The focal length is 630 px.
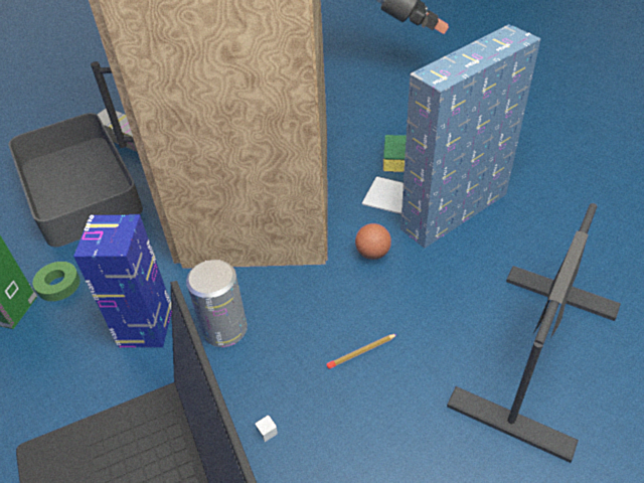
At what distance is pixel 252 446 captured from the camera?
799 mm

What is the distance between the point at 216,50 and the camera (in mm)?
736

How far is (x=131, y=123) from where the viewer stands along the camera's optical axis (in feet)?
2.694

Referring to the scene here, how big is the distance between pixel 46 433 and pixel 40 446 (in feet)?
0.062

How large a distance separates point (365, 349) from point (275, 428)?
0.171m

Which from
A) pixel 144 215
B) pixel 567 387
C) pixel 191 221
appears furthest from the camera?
pixel 144 215

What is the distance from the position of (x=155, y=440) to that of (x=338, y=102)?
793 mm

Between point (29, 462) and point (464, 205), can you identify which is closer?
point (29, 462)

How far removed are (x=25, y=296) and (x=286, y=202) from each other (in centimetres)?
42.6

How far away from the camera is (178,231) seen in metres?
0.955

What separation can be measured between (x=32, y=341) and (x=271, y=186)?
0.422m

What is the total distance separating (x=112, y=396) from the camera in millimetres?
858

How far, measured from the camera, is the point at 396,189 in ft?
3.667

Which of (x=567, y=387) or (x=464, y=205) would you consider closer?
(x=567, y=387)

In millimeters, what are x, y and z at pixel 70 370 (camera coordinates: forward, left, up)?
(890, 355, -183)

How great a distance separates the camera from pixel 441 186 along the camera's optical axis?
0.943m

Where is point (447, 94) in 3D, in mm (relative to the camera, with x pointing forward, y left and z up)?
(819, -163, 192)

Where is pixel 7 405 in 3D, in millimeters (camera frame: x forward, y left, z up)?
(857, 428, -223)

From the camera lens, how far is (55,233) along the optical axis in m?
1.042

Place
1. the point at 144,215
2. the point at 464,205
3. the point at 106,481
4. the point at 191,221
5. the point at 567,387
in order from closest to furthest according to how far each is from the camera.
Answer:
the point at 106,481
the point at 567,387
the point at 191,221
the point at 464,205
the point at 144,215

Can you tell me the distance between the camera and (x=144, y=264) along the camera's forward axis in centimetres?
83.2

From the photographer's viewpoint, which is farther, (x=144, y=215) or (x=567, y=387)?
(x=144, y=215)

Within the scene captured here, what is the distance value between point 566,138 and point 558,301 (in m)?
0.599
